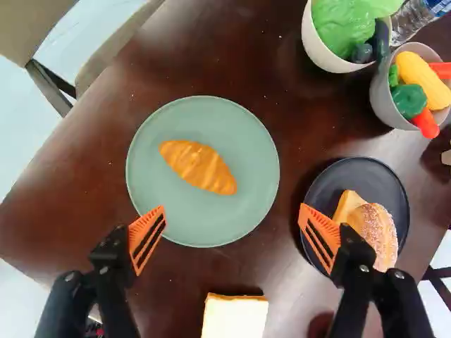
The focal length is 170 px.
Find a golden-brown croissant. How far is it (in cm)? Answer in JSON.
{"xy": [199, 167], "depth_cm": 25.7}
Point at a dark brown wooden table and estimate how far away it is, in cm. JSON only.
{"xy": [84, 162], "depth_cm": 27.4}
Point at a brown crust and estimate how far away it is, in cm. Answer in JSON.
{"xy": [234, 320], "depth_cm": 29.3}
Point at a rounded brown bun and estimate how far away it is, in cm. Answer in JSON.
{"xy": [378, 232], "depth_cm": 27.2}
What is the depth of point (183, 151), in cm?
26.0
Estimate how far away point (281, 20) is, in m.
0.32
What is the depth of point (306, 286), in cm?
33.4
